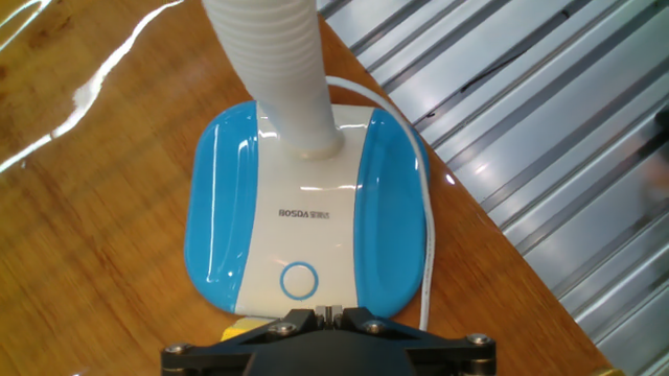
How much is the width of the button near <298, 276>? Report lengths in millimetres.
From the image, the width of the button near <298, 276> is estimated at 25 mm.
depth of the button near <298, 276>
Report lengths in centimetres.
The distance between the lens and the button near <298, 276> is 32.3 cm.
